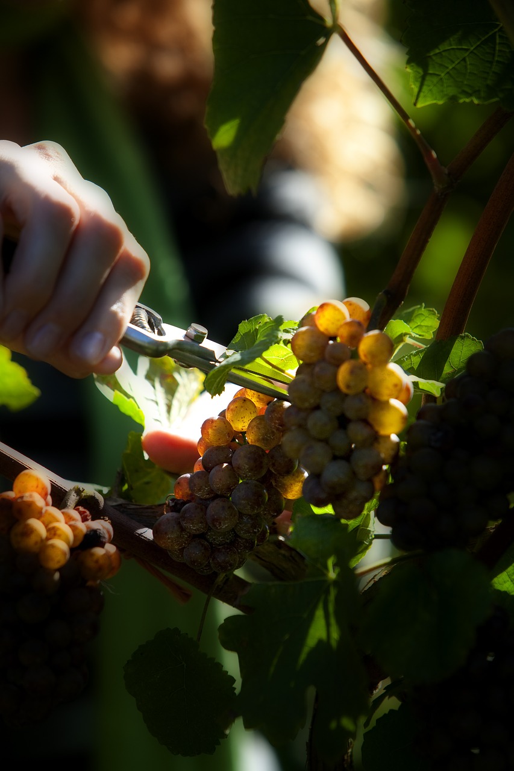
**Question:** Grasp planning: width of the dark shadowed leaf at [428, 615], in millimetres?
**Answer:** Just about 58 mm.

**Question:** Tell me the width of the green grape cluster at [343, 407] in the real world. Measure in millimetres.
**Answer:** About 50 mm.

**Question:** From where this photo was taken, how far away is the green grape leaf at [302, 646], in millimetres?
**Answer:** Estimated at 469 mm.

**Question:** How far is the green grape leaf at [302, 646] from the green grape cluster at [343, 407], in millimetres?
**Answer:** I'd say 108 mm.

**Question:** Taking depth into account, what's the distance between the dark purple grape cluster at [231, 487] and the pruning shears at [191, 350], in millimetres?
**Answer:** Around 75 mm.

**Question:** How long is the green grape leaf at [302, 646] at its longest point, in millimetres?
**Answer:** Estimated 98 mm.

